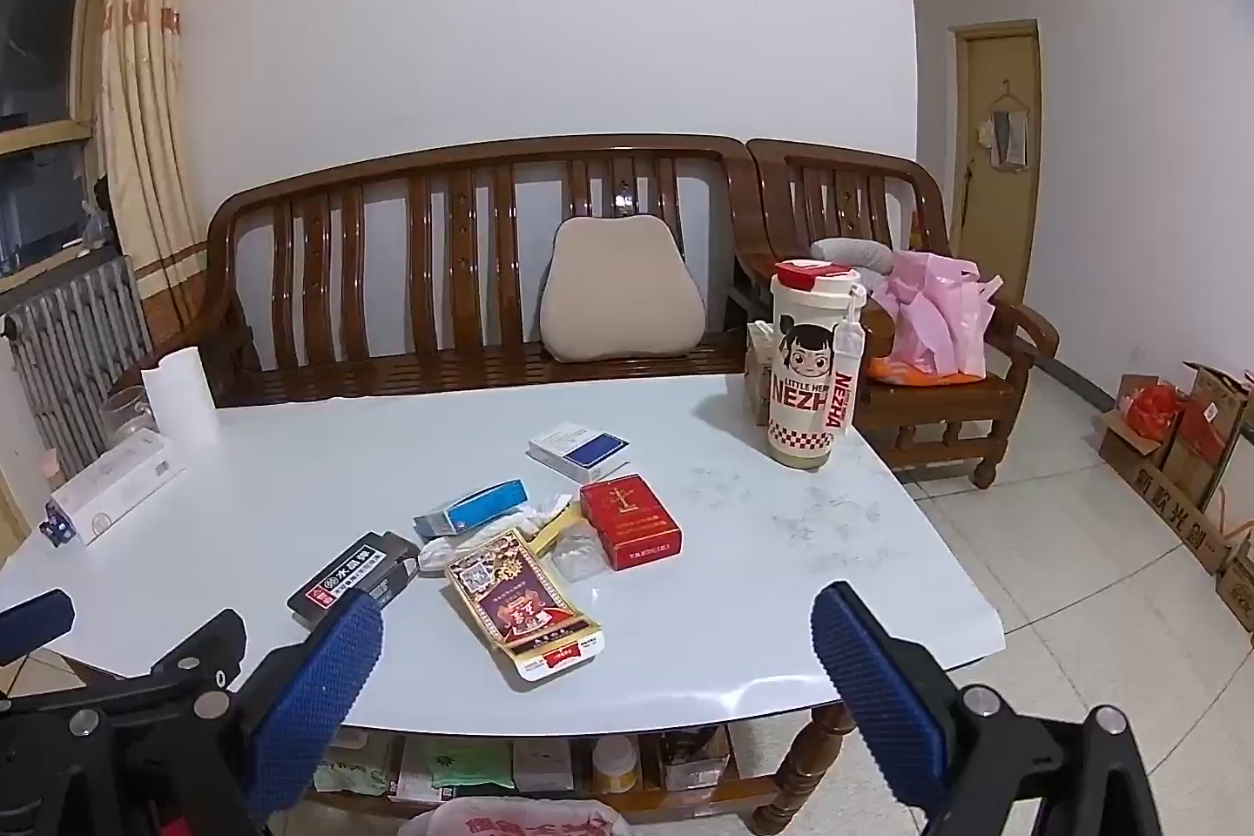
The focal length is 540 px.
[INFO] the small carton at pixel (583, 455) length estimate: 9 centimetres
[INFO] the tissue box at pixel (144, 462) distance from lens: 48 centimetres
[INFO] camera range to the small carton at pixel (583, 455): 51 centimetres
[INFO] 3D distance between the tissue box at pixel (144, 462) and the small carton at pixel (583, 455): 54 centimetres
